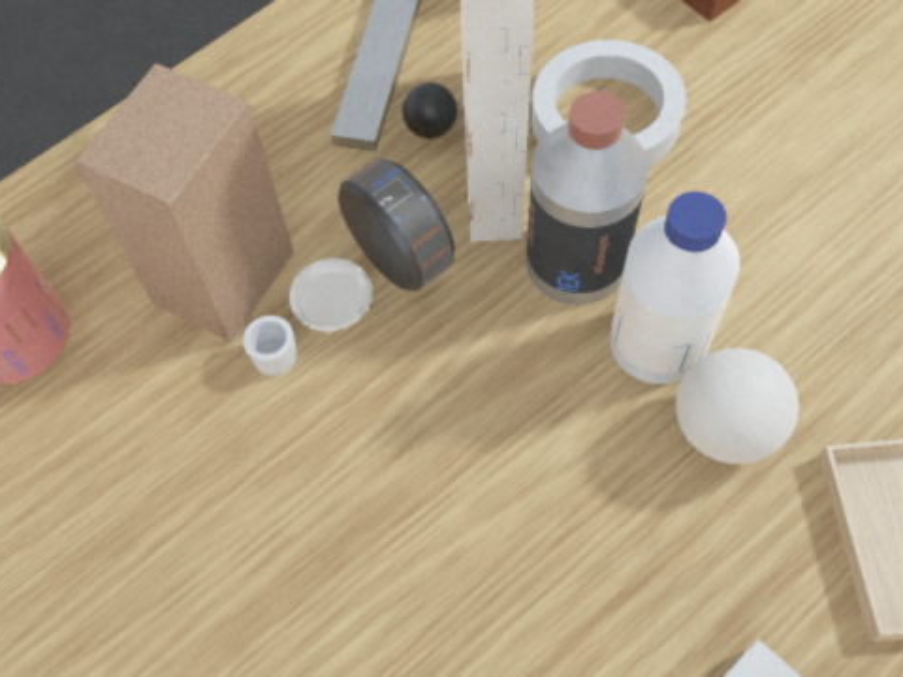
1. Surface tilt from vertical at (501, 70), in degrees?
~0°
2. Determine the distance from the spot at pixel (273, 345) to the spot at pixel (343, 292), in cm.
~6.0 centimeters
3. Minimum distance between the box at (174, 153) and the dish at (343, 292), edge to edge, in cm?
~1.6 centimeters
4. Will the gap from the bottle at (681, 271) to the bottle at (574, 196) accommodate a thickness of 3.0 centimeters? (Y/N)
N
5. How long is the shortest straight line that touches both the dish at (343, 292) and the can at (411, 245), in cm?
~0.9 centimeters
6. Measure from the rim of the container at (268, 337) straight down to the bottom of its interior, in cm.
~2.0 centimeters
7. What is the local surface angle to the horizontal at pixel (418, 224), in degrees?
~40°
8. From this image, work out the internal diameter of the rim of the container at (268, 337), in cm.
~2.4 centimeters
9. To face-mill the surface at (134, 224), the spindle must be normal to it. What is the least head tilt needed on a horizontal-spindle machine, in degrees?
~0°
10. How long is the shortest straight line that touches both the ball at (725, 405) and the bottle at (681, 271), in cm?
~0.6 centimeters
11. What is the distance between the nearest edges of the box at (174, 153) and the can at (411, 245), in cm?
~3.7 centimeters
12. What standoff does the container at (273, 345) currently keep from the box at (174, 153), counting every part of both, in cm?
~1.5 centimeters
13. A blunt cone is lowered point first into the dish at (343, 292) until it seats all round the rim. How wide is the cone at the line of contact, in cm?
~5.0 centimeters
